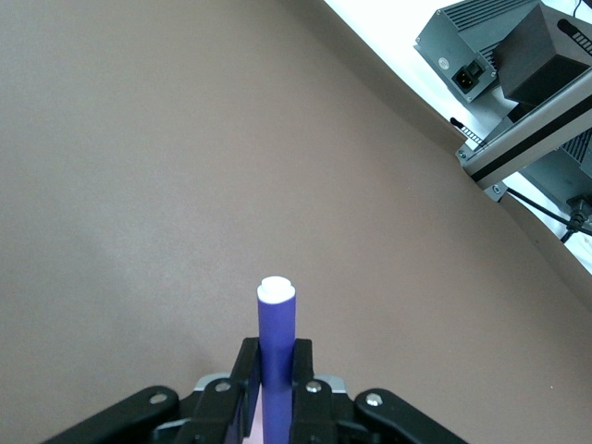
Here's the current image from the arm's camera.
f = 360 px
Input: What's the distance from my viewpoint to pixel (373, 189) (cm)? No need to be exact. Answer in a sentence.
Output: The estimated depth of pixel (373, 189) from the camera is 38 cm.
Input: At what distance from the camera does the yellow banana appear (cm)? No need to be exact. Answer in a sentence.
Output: I don't see the yellow banana anywhere in the frame.
Input: How long would a straight line from pixel (154, 24) to pixel (430, 149) be (cm)? No need to be exact. Answer in a sentence.
Output: Pixel (154, 24) and pixel (430, 149) sit about 33 cm from each other.
Input: Between the purple pen near (277, 333) and pixel (126, 388), how far is it (cm)? No need to be exact. Answer in a sentence.
Output: A straight line from pixel (126, 388) to the purple pen near (277, 333) would be 17 cm long.
